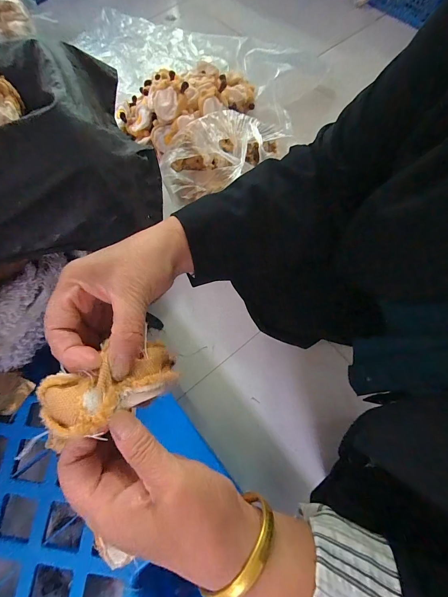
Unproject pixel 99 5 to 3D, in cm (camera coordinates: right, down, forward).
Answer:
(-46.4, -107.9, 97.8)

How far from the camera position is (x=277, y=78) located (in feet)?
2.560

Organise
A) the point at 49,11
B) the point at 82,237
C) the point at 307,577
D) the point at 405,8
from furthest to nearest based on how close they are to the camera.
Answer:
1. the point at 405,8
2. the point at 49,11
3. the point at 82,237
4. the point at 307,577

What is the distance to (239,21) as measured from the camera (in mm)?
1159

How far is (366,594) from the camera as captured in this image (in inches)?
7.01

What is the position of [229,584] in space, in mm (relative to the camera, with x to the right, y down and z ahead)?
(1, 157, 163)

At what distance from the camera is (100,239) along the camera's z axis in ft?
1.454

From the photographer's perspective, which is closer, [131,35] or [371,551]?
[371,551]

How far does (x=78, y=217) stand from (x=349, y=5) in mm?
1378

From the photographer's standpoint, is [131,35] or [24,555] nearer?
[24,555]

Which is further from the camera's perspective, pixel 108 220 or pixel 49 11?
pixel 49 11

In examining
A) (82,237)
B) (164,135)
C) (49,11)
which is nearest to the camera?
(82,237)

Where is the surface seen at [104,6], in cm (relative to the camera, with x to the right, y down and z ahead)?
(-43.8, -105.5, 96.2)

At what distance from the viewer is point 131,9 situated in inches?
39.17

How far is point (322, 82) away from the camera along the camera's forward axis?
915mm

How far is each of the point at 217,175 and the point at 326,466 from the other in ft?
2.052

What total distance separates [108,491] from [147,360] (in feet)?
0.253

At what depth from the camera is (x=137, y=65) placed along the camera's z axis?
3.075 feet

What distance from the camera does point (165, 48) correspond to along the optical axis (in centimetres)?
99.4

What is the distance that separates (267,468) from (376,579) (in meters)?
0.442

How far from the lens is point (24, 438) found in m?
0.467

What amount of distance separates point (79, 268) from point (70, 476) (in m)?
0.130

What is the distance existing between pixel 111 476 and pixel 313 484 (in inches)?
20.72
